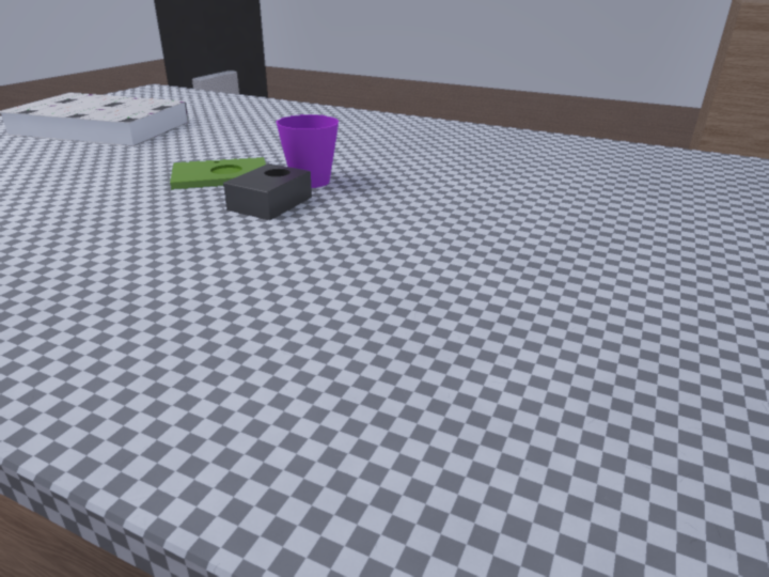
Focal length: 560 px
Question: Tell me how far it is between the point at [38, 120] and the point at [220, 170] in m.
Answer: about 0.289 m

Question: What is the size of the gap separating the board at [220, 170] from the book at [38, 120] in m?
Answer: about 0.114 m

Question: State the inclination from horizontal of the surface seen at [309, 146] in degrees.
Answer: about 80 degrees

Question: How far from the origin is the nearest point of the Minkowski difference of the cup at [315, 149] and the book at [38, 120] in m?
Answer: about 0.229 m

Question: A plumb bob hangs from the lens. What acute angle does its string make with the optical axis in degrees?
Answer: about 60 degrees

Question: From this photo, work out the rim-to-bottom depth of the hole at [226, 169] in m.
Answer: about 0.004 m

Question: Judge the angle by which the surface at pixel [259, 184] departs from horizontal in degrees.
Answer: about 1 degree

